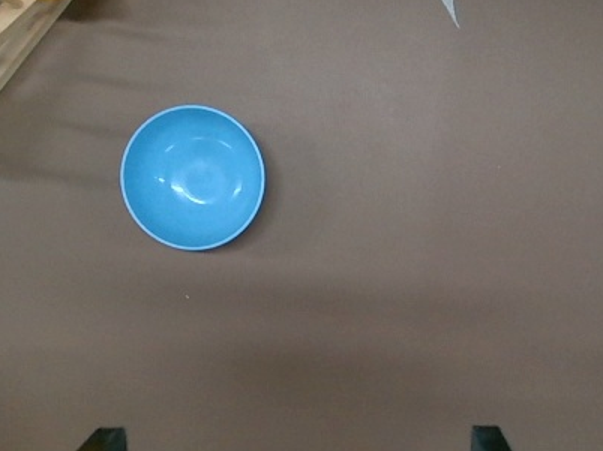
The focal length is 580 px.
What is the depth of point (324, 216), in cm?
59.3
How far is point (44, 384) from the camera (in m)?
0.61
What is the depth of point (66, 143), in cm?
58.9
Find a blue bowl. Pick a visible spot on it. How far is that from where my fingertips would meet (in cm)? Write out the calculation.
Where the fingertips would meet: at (301, 439), depth ≈ 16.4 cm
Blue bowl: at (191, 168), depth ≈ 57.2 cm
Ahead = object depth − fingertip depth = 57.2 − 16.4 = 40.8 cm
Right of the fingertips ≈ -13.4 cm
Down from the fingertips ≈ -11.3 cm
Total distance = √(ahead² + right² + down²) = √(40.8² + (-13.4)² + (-11.3)²) = 44.4 cm
